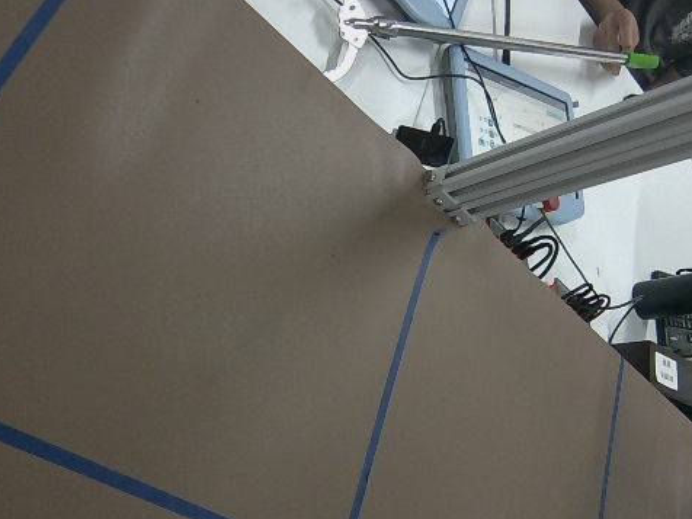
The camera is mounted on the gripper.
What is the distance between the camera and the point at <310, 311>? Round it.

It's 58 centimeters away.

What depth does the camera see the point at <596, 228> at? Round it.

It's 116 centimeters away.

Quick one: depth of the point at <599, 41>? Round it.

127 centimeters, roughly.

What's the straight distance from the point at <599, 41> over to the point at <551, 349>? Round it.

Somewhere around 72 centimeters.

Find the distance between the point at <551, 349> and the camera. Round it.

It's 81 centimeters away.

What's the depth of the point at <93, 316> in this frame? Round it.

45 centimeters, roughly.

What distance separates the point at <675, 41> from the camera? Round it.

154 centimeters, roughly.

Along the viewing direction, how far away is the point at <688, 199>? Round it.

That's 146 centimeters.

